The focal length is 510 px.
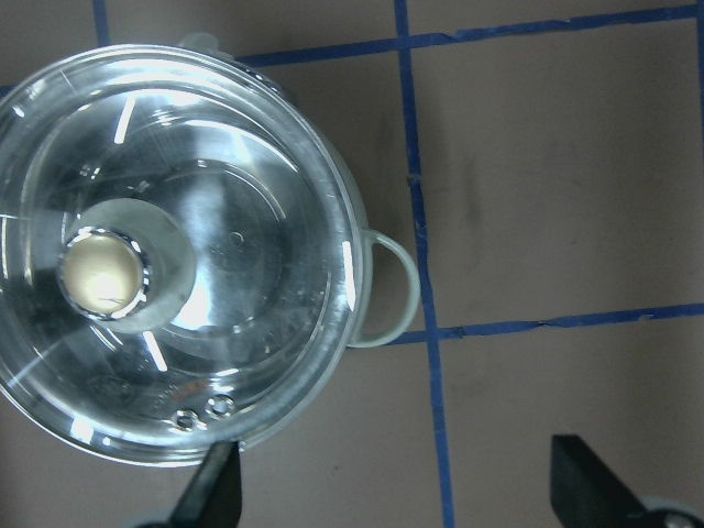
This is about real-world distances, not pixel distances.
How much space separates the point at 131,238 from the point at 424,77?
0.882 ft

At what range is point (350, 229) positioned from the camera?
288 millimetres

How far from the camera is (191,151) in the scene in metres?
0.321

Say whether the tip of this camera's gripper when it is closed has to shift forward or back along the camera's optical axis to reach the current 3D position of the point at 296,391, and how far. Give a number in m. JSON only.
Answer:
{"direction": "forward", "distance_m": 0.142}

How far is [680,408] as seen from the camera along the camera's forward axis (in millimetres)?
431

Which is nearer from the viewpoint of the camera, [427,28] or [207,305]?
[207,305]

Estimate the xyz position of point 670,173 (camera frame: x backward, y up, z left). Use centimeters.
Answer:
(-41.0, 7.5, -25.5)

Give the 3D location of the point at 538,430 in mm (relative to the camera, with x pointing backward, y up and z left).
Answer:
(-436, -141, -158)

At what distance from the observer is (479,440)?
0.438 m

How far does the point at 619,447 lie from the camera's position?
43.6 centimetres

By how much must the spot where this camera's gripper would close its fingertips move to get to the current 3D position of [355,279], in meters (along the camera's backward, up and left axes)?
(-0.132, 0.050, 0.011)

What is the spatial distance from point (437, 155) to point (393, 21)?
110 millimetres

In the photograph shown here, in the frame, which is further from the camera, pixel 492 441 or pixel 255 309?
pixel 492 441

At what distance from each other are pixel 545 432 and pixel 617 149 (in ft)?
0.797

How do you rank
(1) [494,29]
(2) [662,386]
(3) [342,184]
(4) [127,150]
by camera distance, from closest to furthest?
(3) [342,184] → (4) [127,150] → (1) [494,29] → (2) [662,386]

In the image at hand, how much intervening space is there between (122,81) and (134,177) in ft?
0.207

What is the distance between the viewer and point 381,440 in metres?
0.441

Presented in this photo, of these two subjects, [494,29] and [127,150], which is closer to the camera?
[127,150]

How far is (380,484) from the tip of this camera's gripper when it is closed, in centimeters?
31.4

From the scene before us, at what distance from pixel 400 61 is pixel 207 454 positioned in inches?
13.79

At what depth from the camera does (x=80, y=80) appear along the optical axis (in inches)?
10.98

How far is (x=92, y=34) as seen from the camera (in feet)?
1.334

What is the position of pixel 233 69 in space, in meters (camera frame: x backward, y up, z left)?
(-0.277, 0.107, 0.065)

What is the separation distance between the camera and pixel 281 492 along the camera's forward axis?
447mm

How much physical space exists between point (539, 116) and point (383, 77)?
0.421ft

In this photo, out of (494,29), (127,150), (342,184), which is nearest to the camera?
(342,184)

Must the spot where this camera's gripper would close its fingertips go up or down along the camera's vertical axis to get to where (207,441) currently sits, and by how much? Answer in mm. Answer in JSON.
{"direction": "down", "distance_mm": 45}
